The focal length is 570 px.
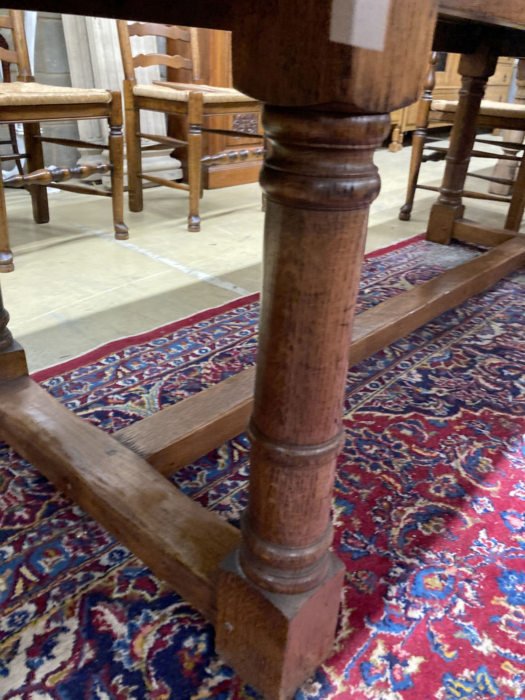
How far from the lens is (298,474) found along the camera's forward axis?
2.06ft

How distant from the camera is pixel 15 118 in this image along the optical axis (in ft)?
6.03

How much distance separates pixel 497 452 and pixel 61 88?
1954mm

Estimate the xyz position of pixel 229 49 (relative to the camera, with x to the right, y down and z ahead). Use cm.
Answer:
(-19, -173, 326)

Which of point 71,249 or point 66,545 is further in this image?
point 71,249

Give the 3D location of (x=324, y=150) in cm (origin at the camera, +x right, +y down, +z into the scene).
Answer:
(5, -17, 50)

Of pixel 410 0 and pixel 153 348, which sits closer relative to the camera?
pixel 410 0

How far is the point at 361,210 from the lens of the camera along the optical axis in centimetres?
54

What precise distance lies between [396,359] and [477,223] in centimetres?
129

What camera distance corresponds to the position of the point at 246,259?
7.57 ft

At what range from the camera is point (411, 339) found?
1730 mm

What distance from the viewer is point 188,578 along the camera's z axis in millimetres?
775

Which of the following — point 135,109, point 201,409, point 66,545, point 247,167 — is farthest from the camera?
point 247,167

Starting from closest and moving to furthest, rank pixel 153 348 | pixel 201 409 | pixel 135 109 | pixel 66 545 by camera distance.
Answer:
pixel 66 545
pixel 201 409
pixel 153 348
pixel 135 109

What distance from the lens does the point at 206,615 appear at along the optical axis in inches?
31.0

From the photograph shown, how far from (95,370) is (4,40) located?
199 cm

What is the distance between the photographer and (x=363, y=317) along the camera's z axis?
1.59 meters

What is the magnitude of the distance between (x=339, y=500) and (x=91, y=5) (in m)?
0.87

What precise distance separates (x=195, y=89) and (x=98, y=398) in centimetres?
198

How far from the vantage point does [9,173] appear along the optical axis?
3.16 metres

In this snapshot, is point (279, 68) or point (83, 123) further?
point (83, 123)

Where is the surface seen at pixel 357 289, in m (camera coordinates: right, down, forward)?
(0.10, -0.06, 0.59)

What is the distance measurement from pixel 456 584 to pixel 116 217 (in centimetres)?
202
